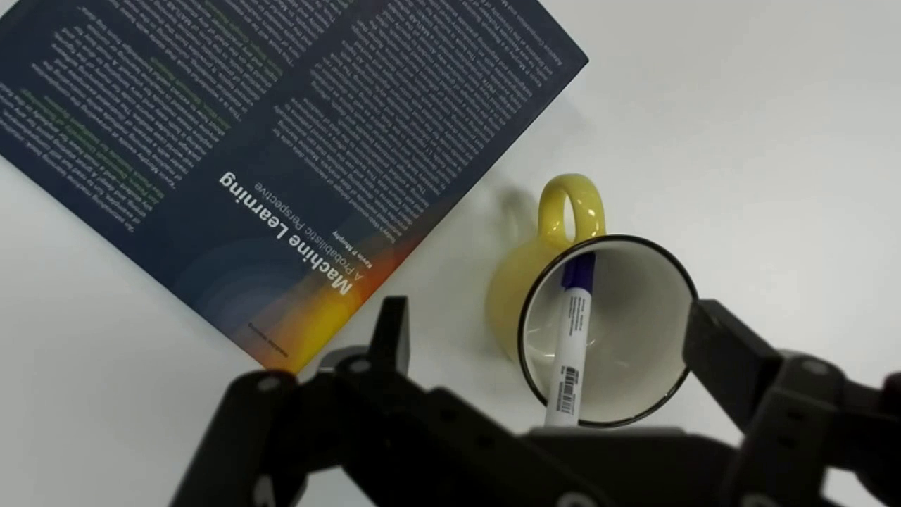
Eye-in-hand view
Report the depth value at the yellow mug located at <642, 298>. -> The depth of the yellow mug located at <642, 298> is 290 millimetres.
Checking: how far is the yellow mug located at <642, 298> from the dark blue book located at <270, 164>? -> Straight-line distance, the yellow mug located at <642, 298> to the dark blue book located at <270, 164>: 211 millimetres.
